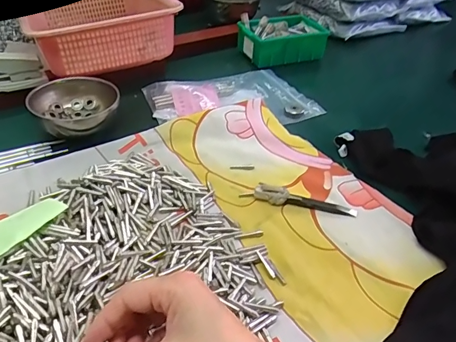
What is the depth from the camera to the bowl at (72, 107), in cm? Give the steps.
Edges: (25, 104), (119, 97)
Actual size parallel to the image plane ≈ 12.1 cm
Apparent size = √((119 − 25)² + (104 − 97)²) = 94 px
Focal length ≈ 410 px
Distance from the camera = focal length × actual size / apparent size = 410 × 12.1 / 94 = 52.8 cm
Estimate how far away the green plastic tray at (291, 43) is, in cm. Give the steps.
Edges: (237, 46), (329, 33)
Actual size parallel to the image plane ≈ 17.2 cm
Apparent size = √((329 − 237)² + (46 − 33)²) = 93 px
Distance from the camera = focal length × actual size / apparent size = 410 × 17.2 / 93 = 75.8 cm
